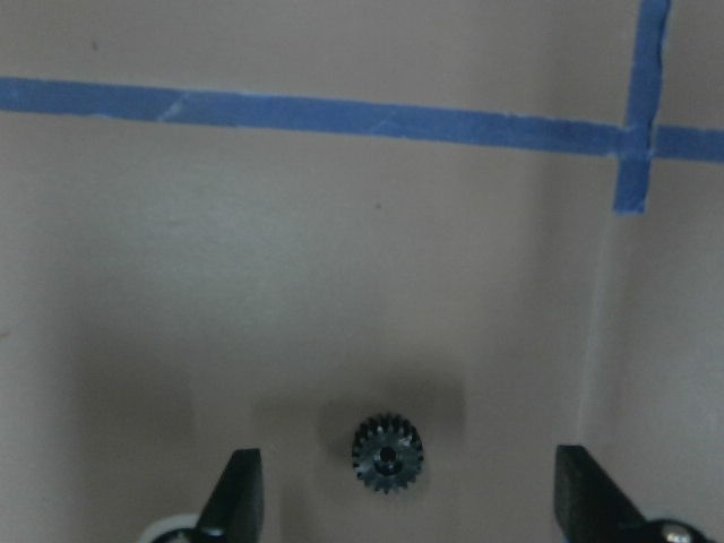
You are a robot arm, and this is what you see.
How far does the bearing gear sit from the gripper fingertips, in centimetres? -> 0.7 centimetres
